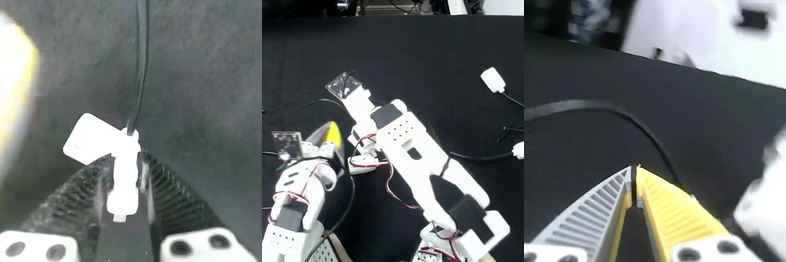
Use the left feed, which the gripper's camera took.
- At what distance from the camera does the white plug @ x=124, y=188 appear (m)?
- Close to 0.119 m.
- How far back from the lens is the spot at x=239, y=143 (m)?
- About 0.188 m from the camera.
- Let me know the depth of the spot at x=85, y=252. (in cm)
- About 7.9 cm from the camera.
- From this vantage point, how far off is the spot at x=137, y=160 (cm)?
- The camera is 12.8 cm from the spot at x=137, y=160.
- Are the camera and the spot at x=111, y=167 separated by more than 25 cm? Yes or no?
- no
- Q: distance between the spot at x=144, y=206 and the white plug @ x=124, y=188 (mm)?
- Looks like 92 mm.
